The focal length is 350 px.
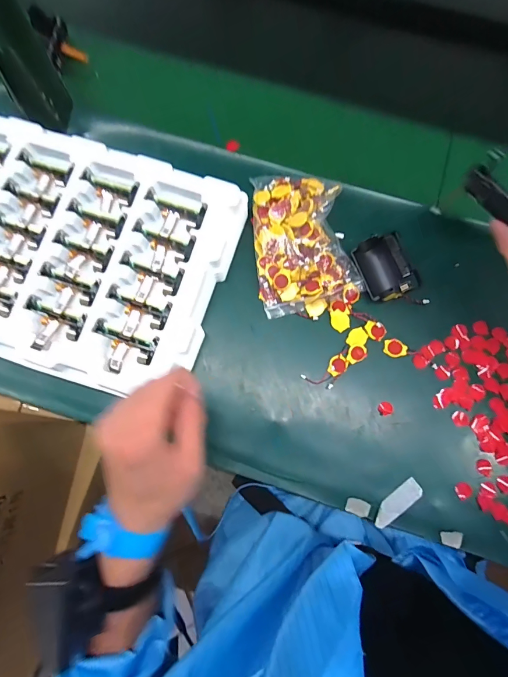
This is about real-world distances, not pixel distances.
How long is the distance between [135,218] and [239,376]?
7.93 inches

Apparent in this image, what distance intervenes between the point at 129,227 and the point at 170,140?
0.139 metres

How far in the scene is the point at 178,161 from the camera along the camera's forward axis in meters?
0.442

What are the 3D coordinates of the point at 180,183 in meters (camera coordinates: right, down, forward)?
(-0.079, -0.166, 0.380)

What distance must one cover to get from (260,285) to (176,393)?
7.49 inches

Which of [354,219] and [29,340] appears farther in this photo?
[354,219]

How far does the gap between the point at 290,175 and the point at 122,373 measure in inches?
11.96

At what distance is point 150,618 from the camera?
286 mm

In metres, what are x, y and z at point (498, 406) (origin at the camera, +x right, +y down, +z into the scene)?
(0.266, 0.074, 0.386)

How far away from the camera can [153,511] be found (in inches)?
9.70

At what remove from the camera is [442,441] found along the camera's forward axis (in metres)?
0.380

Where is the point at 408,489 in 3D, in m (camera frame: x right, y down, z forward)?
(0.162, 0.158, 0.370)

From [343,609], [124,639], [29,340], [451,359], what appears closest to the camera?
[343,609]

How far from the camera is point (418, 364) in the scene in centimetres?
39.7

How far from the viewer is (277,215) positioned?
0.411 metres

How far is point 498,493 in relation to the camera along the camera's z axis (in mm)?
367

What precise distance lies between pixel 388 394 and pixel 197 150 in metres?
0.369

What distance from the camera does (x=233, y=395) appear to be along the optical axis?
0.392 meters

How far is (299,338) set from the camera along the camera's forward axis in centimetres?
39.9

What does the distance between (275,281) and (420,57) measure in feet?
1.564

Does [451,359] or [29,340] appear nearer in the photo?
[29,340]

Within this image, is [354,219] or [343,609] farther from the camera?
[354,219]

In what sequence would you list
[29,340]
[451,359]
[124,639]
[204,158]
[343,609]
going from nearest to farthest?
[343,609], [124,639], [29,340], [451,359], [204,158]
